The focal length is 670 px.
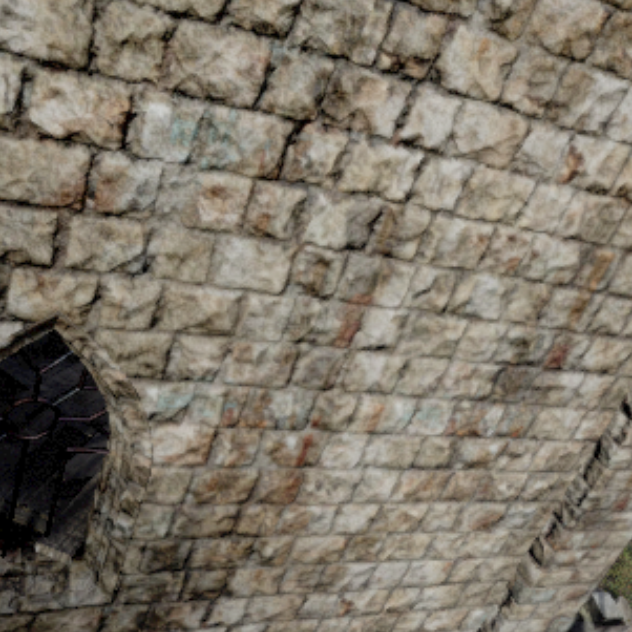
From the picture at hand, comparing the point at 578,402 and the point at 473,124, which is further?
the point at 578,402

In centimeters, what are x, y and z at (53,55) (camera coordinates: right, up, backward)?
(-158, 157, -385)

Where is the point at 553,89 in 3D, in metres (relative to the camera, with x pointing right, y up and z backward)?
(1.86, 1.81, -5.27)

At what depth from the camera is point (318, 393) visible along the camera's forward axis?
626 cm

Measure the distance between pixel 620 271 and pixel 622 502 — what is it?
337cm

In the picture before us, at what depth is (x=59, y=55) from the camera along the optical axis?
12.7ft

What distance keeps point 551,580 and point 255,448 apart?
494cm

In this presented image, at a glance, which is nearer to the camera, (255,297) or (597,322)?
(255,297)

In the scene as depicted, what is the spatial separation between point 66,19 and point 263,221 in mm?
1957

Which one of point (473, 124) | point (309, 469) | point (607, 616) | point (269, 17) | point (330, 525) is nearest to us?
point (269, 17)

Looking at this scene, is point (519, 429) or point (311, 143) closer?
point (311, 143)

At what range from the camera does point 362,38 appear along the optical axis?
4.49 m

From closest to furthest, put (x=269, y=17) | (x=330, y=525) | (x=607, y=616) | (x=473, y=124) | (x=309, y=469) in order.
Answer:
(x=269, y=17) → (x=473, y=124) → (x=309, y=469) → (x=330, y=525) → (x=607, y=616)

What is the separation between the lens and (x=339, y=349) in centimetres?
605

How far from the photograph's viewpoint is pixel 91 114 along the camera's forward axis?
4133 mm

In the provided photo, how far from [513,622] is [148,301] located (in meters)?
7.06

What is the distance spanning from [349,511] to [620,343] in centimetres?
340

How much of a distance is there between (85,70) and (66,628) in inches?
219

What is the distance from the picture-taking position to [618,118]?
5.66m

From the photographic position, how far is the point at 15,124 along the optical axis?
4005 mm

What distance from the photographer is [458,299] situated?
621 centimetres

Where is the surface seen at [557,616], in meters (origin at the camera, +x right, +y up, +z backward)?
(3.26, -4.04, -9.67)

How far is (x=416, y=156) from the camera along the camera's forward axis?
5.21 m
